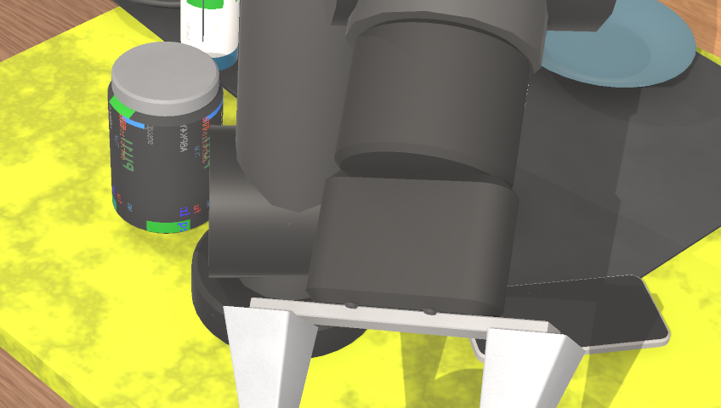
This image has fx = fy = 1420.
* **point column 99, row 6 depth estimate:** 2582 mm.
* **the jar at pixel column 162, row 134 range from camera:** 1048 mm.
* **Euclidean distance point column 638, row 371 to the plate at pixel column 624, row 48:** 422 mm.
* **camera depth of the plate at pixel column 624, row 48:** 1363 mm.
